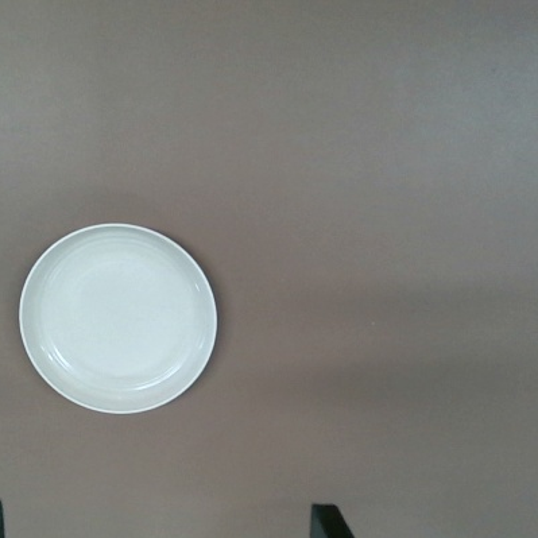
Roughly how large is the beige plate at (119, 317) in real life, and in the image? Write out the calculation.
True size: about 20.1 cm
Edge pixels: (19, 318), (217, 318)
Size in the image = 217 - 19 = 198 px
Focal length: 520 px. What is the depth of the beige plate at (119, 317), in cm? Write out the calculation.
Depth = focal length * true size / size in the image = 520 * 20.1 / 198 = 52.8 cm
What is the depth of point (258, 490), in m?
0.606
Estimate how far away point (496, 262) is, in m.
0.537
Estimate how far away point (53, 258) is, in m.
0.518
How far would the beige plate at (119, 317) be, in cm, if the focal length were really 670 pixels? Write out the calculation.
Depth = focal length * true size / size in the image = 670 * 20.1 / 198 = 68.0 cm
